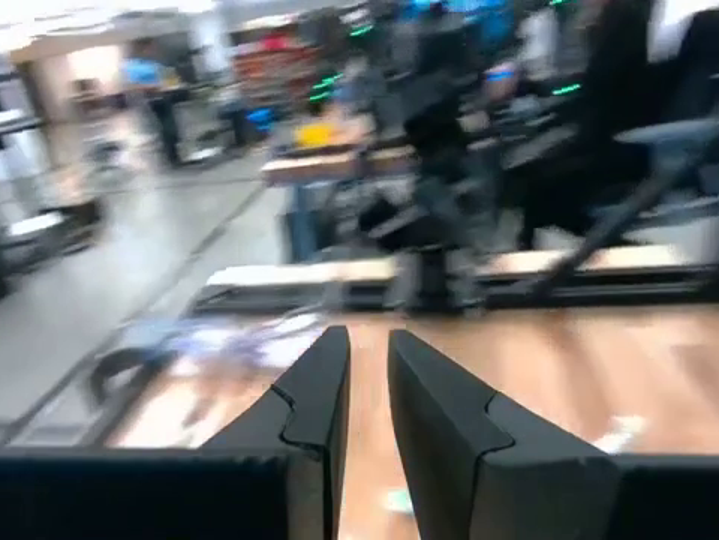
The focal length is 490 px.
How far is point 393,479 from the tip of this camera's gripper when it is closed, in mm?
374

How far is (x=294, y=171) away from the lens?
168.4cm

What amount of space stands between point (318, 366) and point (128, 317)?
289.1 centimetres

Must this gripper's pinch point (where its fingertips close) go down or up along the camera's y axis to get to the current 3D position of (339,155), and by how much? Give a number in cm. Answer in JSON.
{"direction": "up", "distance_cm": 42.6}

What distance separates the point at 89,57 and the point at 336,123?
4041mm

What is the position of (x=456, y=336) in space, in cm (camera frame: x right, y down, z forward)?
(12.4, 8.6, 63.8)

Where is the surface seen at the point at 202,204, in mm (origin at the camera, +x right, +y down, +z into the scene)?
(-1436, -597, 4362)

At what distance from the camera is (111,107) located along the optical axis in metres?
5.06

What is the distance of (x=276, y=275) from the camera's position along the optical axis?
85.1cm

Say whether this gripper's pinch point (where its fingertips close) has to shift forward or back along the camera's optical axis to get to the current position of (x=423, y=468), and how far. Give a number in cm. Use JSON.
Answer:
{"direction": "back", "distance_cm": 2.9}

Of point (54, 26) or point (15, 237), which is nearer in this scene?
point (15, 237)

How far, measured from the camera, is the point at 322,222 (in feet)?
6.68

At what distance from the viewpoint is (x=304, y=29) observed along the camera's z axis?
17.071 feet

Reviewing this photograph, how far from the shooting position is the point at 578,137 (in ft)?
6.34

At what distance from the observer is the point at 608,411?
491mm

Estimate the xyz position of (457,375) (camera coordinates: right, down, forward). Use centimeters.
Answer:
(1.6, 1.8, 8.2)

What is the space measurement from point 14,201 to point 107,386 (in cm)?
423.0

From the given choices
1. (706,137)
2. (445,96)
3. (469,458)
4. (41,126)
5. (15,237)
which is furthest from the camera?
(41,126)

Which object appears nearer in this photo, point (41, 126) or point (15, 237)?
point (15, 237)

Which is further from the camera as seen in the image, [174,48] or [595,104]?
[174,48]

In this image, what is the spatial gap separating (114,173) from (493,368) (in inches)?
219.42

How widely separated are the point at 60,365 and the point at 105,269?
1207mm

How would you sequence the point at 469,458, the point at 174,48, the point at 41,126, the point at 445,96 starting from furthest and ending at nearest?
the point at 174,48 → the point at 41,126 → the point at 445,96 → the point at 469,458

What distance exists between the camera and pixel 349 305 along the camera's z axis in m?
0.72

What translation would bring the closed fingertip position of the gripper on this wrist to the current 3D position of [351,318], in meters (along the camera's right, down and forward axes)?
(-0.015, 0.051, 0.599)

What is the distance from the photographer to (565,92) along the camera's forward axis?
1.89 meters

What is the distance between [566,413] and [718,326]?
248mm
